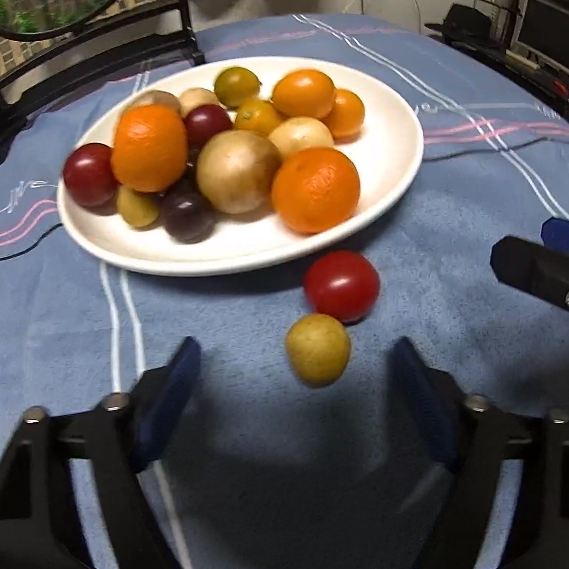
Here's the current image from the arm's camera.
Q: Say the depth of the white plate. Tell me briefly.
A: 0.207 metres, roughly.
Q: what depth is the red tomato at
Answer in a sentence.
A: The red tomato sits about 0.123 metres away.
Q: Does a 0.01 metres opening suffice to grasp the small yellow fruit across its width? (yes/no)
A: No
